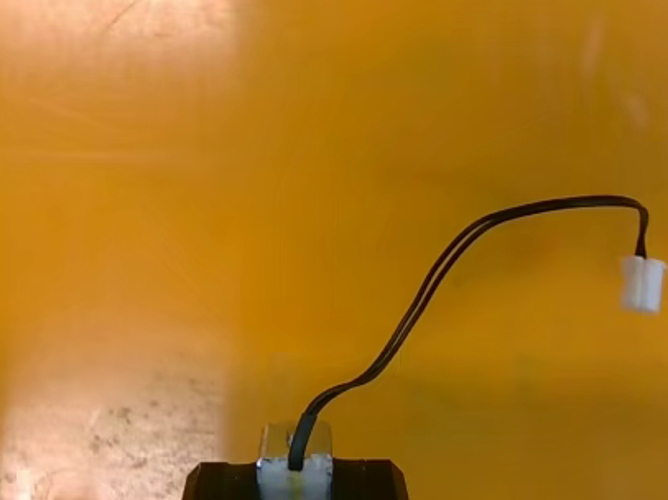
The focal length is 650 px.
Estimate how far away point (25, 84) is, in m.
0.12
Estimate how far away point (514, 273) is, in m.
0.12
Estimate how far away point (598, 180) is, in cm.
11.6
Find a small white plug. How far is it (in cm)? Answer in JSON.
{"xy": [642, 283], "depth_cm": 12.0}
